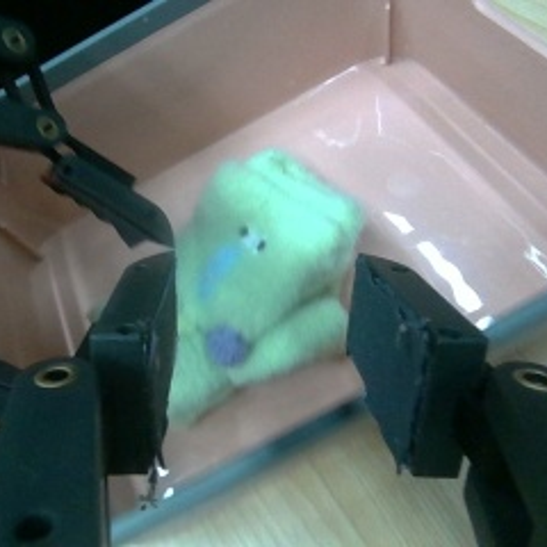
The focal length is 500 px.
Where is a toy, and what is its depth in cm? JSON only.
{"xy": [258, 283], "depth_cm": 18.4}
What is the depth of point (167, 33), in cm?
22.7
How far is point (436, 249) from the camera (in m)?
0.219
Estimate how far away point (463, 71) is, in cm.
23.7
